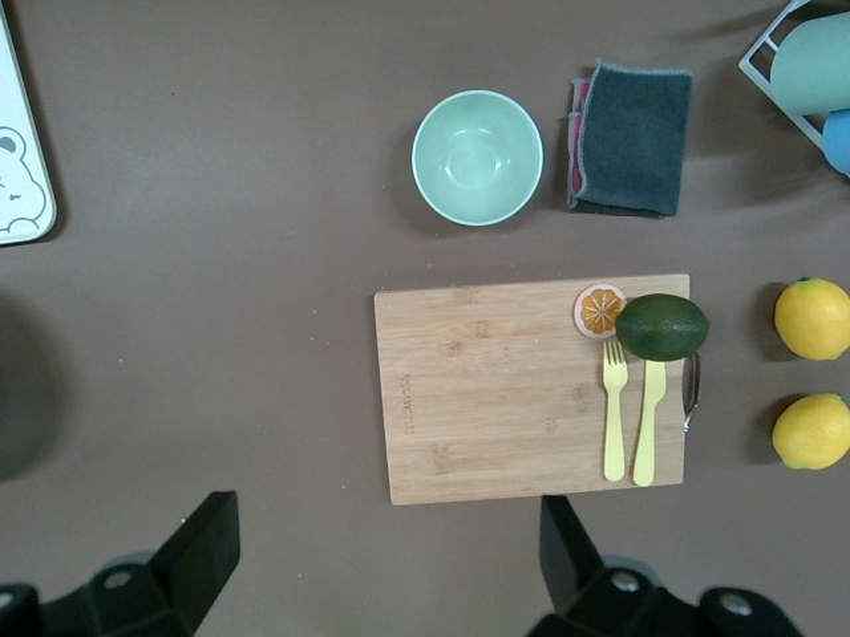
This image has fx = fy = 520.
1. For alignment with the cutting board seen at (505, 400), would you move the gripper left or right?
right
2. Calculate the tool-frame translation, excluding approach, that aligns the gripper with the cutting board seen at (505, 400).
right by 9.7 centimetres / down by 7.1 centimetres
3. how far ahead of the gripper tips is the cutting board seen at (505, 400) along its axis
about 38.4 centimetres
